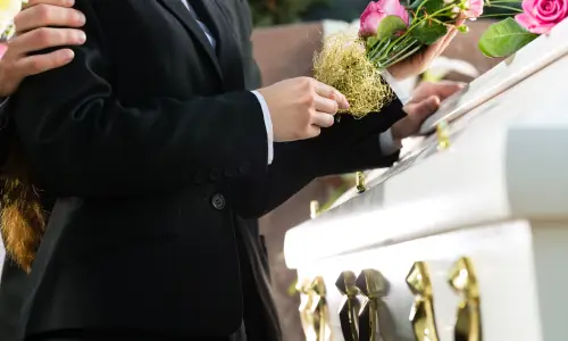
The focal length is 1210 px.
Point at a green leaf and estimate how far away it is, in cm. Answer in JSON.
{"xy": [504, 39], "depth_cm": 153.3}
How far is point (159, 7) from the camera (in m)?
1.660
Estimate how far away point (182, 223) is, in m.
1.603
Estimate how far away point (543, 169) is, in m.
1.106
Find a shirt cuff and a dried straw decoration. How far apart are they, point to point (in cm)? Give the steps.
Shirt cuff: pixel (267, 125), depth ≈ 156.9 cm
Dried straw decoration: pixel (351, 74), depth ≈ 167.1 cm
Offset in the image plane ≈ 13.7 cm
Depth offset = 167.1 - 156.9 = 10.2 cm
Distance = sqrt(offset in the image plane^2 + depth offset^2) = sqrt(13.7^2 + 10.2^2) = 17.1 cm
